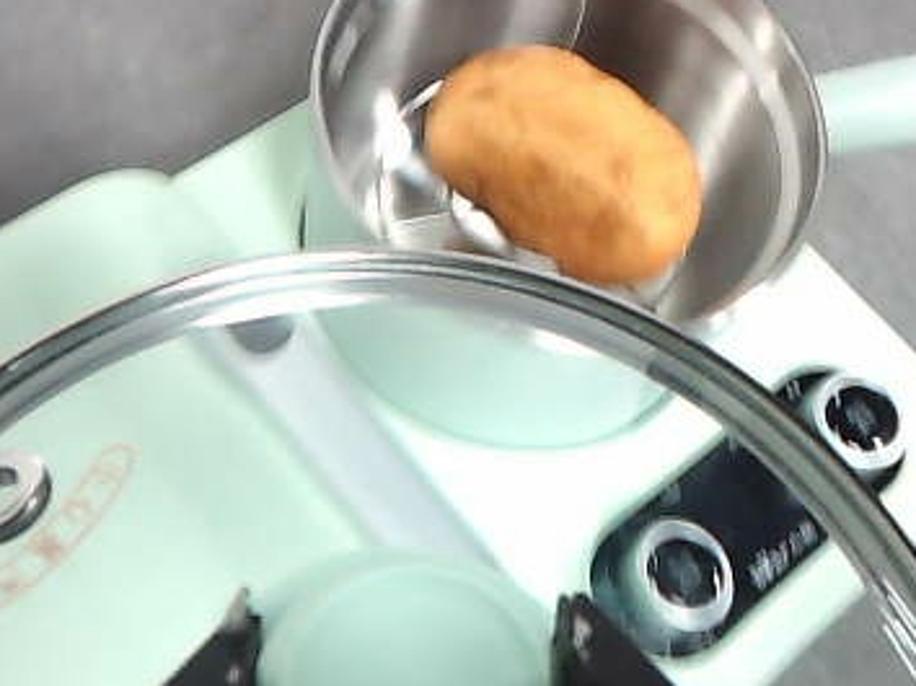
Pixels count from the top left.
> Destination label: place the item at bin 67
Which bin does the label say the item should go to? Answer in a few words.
Bin 67
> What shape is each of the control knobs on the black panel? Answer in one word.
Round
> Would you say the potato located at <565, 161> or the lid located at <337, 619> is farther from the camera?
The farther one is the potato.
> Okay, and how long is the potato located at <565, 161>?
Probably 9.3 cm.
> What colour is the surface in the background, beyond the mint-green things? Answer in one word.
Grey
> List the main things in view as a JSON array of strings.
["metal pot", "potato", "clear lid", "mint-green stove", "black panel with two knobs", "gripper fingers"]
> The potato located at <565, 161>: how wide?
5.9 cm
